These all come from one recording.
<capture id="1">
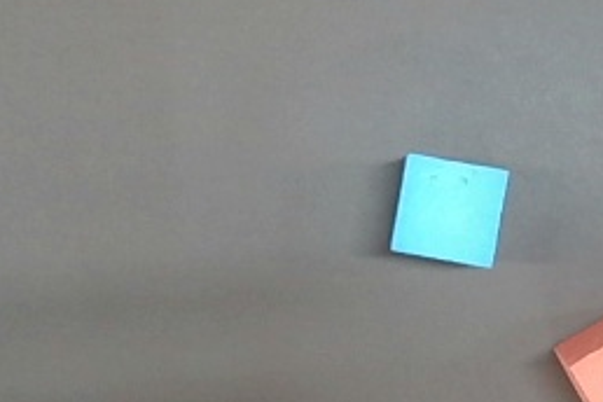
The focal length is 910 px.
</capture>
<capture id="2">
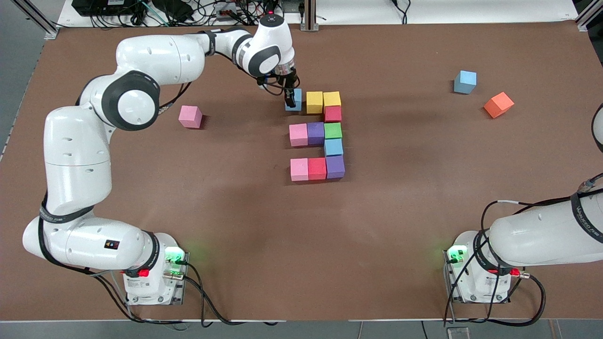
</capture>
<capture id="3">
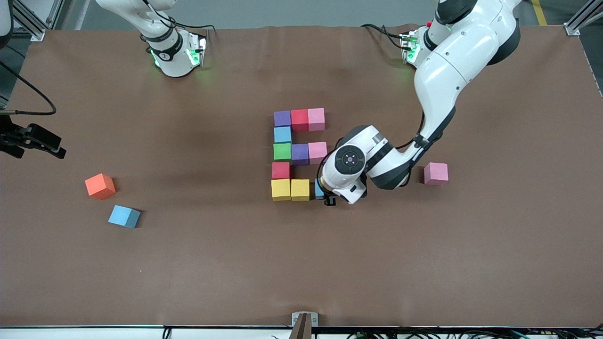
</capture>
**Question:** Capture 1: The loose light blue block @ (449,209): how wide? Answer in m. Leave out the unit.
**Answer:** 0.063

